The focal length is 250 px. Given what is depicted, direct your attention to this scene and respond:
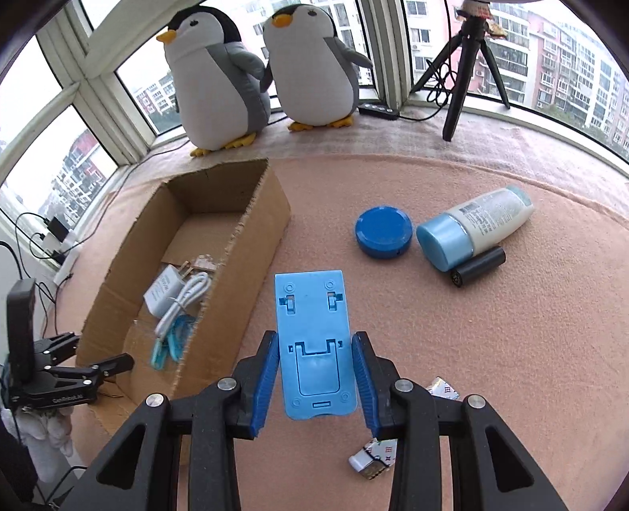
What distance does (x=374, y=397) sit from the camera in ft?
0.23

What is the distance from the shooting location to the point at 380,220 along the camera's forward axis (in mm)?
203

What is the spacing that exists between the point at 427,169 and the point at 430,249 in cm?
12.3

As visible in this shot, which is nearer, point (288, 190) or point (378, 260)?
point (378, 260)

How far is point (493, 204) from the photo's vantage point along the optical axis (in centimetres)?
16.9

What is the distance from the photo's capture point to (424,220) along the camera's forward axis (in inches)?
8.19

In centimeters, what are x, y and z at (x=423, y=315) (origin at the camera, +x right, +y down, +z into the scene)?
(7.9, 4.2, 16.3)

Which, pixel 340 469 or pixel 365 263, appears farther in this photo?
pixel 365 263

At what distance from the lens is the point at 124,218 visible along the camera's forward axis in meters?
0.38

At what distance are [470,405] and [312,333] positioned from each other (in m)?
0.07

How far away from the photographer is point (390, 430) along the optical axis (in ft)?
0.19

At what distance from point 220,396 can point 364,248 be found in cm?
15.8

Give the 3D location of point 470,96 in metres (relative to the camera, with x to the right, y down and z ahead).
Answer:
(0.272, -0.288, 0.302)

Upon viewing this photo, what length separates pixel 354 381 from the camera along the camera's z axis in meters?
0.10

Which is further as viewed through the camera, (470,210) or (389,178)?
(389,178)

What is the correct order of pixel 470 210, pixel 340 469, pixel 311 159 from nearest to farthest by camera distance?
pixel 340 469, pixel 470 210, pixel 311 159

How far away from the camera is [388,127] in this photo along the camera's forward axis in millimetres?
313

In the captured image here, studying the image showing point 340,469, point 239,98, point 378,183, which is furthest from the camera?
point 239,98

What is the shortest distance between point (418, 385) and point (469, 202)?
0.17 meters

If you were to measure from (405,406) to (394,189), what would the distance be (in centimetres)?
21.5

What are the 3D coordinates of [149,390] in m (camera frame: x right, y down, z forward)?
(-0.158, 0.125, 0.170)

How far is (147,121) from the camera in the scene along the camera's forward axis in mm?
525

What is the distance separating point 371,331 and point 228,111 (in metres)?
0.38
